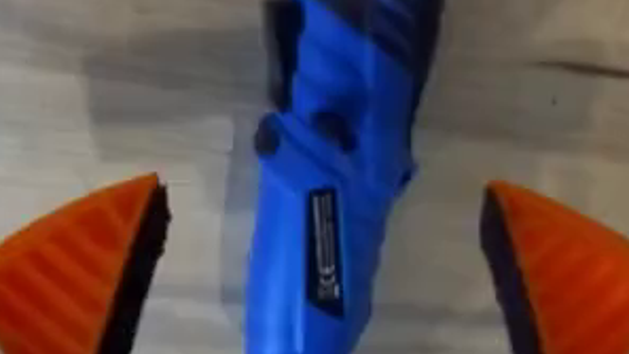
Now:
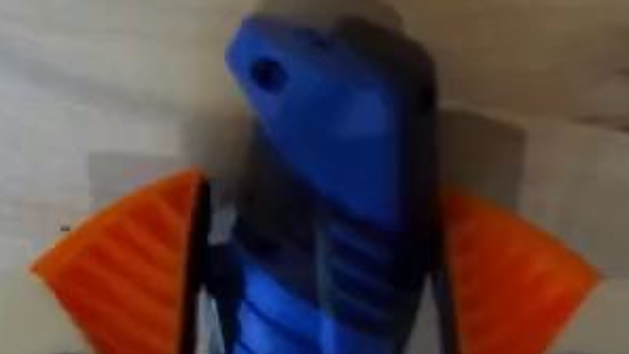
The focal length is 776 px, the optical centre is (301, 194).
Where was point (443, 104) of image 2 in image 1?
out of view
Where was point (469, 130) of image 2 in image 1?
out of view
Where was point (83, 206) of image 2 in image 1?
out of view
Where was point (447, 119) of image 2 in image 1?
out of view
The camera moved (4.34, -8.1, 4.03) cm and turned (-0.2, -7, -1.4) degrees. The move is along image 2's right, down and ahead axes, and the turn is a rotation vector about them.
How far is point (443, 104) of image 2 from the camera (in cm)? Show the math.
Same point in image 1: out of view, so can't triangulate
Depth by eye: about 19.1 cm
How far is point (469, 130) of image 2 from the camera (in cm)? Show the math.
Same point in image 1: out of view, so can't triangulate
Depth by eye: about 19.4 cm
